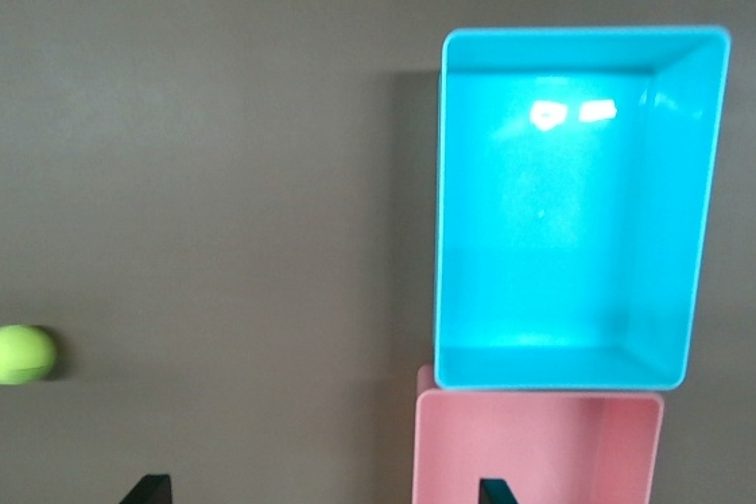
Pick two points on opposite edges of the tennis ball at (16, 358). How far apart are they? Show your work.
True size ≈ 6.6 cm
Opposite edges: (16, 325), (16, 384)
Apparent size = 384 - 325 = 59 px
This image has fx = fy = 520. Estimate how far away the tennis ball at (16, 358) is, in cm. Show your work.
Distance = focal length * true size / apparent size = 520 * 6.6 / 59 = 58.2 cm
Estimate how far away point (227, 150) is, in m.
0.550
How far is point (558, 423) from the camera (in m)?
0.610
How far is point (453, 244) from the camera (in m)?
0.569
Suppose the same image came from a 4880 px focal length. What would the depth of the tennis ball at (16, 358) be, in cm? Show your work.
Distance = focal length * true size / apparent size = 4880 * 6.6 / 59 = 545.9 cm
